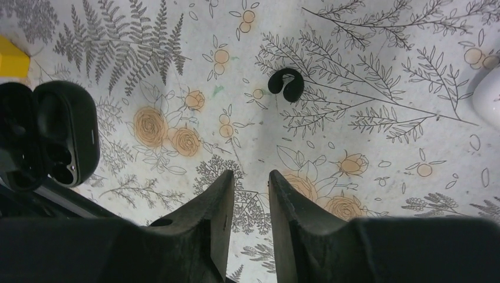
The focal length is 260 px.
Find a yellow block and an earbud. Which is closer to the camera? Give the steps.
Yellow block: pixel (15, 60), depth: about 26.9 cm
Earbud: pixel (294, 88), depth: about 19.2 cm
Depths: 19.2 < 26.9
Closer to the camera: earbud
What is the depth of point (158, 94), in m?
0.234
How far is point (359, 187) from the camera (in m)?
0.193
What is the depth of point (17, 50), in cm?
27.5
